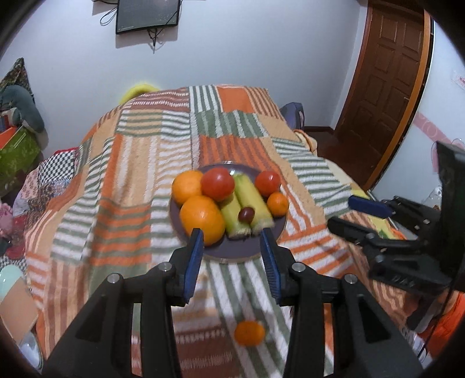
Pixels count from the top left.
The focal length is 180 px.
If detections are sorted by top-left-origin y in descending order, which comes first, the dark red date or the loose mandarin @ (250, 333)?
the loose mandarin
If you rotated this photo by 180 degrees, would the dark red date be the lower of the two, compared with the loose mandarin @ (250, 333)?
yes
